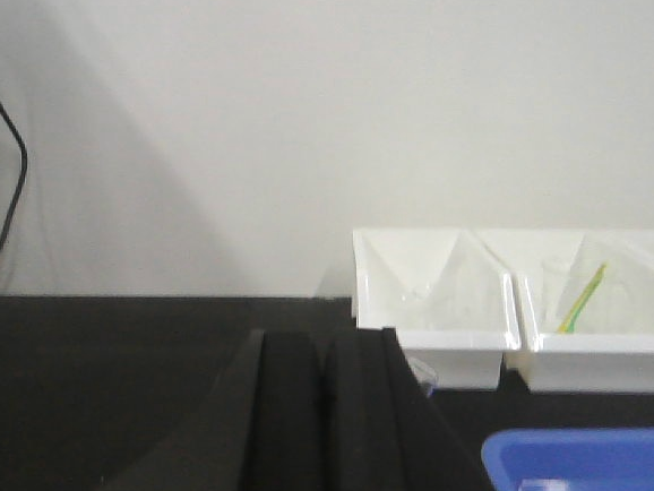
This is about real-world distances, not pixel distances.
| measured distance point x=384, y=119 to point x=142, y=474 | 72.4 cm |
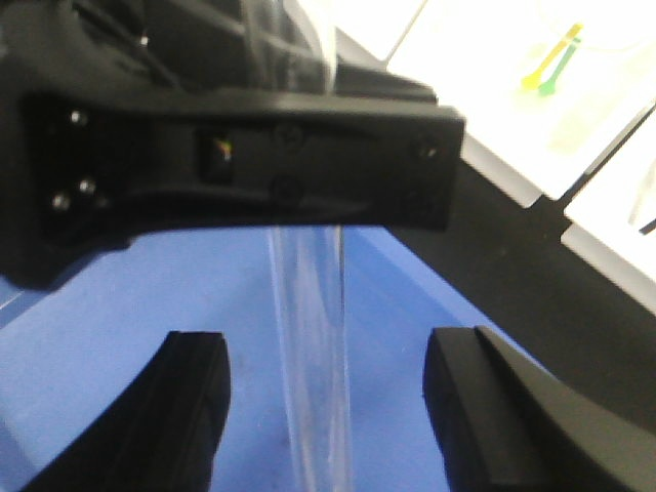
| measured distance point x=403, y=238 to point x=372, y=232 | 4.0 cm |
